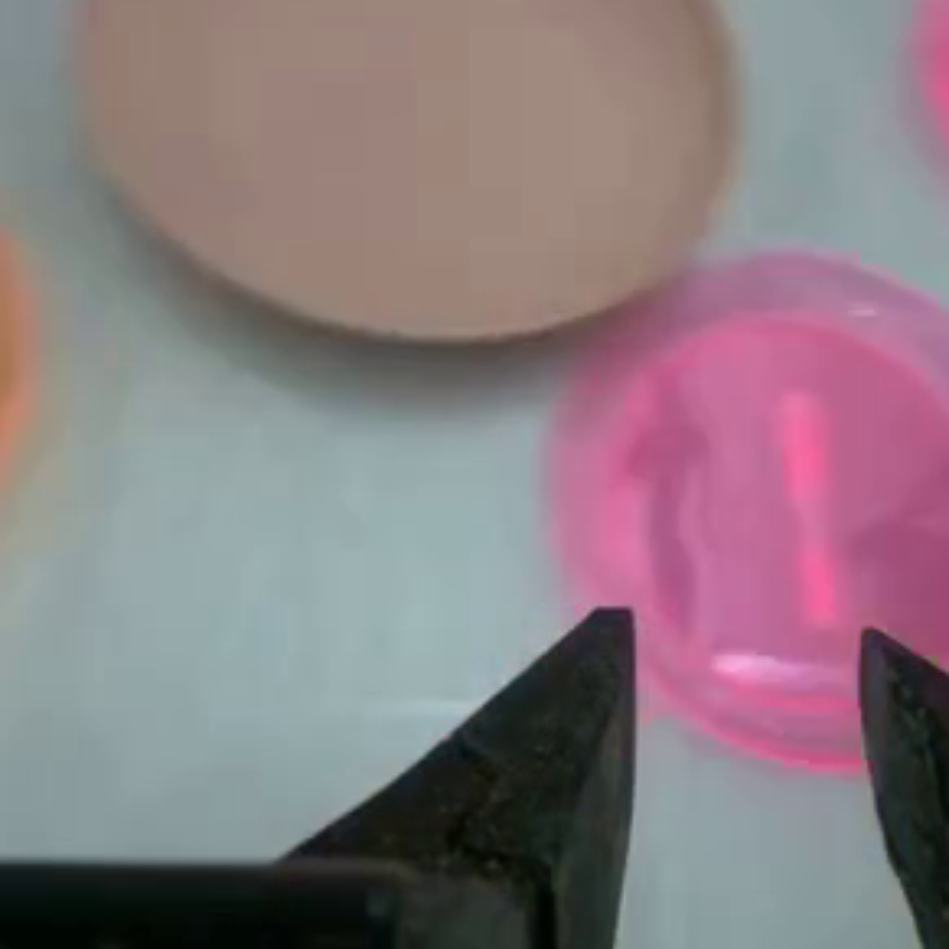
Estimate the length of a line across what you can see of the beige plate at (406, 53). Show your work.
Real size ~ 18.5 cm
Edge pixels: (86, 105), (732, 105)
Apparent size = 732 - 86 = 646 px
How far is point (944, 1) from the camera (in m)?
0.408
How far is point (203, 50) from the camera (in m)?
0.319
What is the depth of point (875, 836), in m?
0.281
